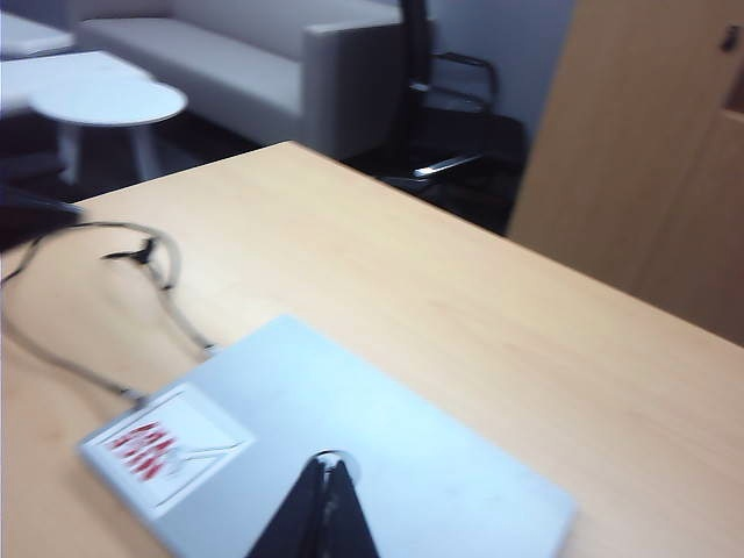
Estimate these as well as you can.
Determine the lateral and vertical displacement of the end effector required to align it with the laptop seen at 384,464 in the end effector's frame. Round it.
right by 1 centimeter, down by 27 centimeters
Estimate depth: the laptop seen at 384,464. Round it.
about 43 centimeters
